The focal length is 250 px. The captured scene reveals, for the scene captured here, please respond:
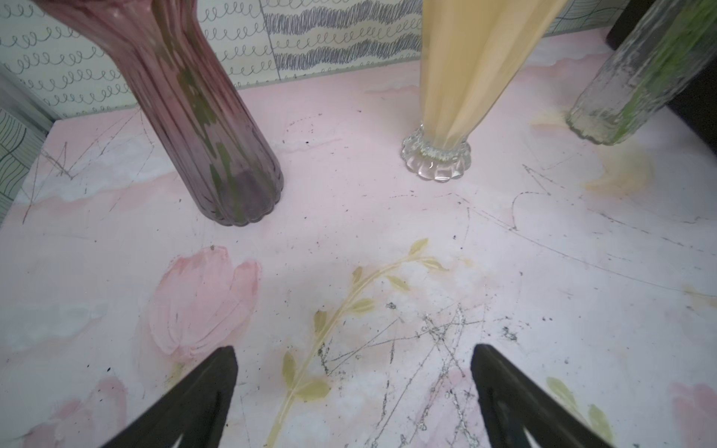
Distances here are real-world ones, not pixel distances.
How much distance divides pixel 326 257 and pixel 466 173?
0.21m

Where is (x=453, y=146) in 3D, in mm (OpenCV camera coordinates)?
(121, -80, 303)

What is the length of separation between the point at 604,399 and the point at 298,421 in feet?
0.84

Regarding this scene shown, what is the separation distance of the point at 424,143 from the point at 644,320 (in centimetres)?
27.1

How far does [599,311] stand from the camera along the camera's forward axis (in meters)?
0.24

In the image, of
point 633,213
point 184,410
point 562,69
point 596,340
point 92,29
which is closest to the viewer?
point 184,410

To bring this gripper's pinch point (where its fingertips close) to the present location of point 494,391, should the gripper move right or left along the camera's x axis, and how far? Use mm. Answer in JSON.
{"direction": "right", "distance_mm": 46}

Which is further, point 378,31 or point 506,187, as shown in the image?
point 378,31

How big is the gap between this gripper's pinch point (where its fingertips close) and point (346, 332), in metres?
0.15

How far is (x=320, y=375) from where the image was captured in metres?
0.22

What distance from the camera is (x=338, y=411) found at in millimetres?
209

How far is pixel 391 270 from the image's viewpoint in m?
0.27

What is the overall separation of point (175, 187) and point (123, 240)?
0.08 meters

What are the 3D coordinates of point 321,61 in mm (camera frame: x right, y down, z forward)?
(-60, -272, 467)

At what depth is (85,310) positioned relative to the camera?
254 mm

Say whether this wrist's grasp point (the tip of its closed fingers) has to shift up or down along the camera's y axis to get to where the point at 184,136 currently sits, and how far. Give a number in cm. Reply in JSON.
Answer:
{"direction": "up", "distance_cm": 11.1}

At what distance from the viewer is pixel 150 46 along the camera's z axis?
151 millimetres

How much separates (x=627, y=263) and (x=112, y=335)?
1.731ft

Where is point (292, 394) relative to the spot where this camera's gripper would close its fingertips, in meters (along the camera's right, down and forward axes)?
(-0.053, 0.092, 0.121)

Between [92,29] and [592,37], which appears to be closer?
[92,29]

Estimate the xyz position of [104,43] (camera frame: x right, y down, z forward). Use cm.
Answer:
(-14.3, -9.4, 14.4)

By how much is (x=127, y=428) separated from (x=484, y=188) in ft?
1.15

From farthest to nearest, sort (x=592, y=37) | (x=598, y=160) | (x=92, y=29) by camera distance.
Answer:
1. (x=592, y=37)
2. (x=598, y=160)
3. (x=92, y=29)

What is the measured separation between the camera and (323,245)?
0.934ft

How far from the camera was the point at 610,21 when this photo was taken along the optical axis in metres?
0.53

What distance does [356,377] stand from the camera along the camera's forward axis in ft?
0.72

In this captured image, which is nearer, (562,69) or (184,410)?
(184,410)
